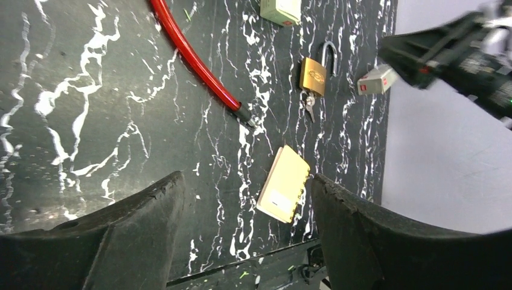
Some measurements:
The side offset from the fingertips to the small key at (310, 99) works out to 10.7 centimetres right.
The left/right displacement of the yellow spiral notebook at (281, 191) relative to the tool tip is 5.0 centimetres right.
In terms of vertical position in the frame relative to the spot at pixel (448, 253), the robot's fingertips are further up.
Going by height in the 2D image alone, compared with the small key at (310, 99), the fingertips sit lower.
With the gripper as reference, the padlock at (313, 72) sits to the right.
